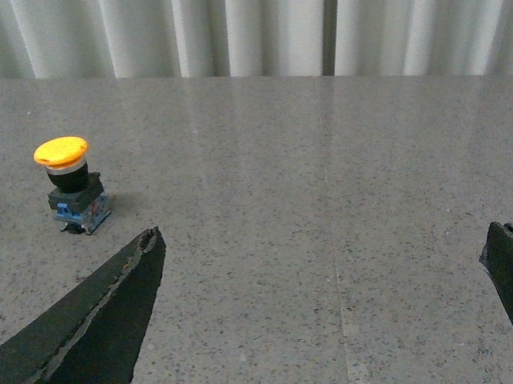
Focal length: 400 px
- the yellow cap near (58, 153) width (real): 37 millimetres.
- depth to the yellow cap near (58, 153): 309 millimetres.
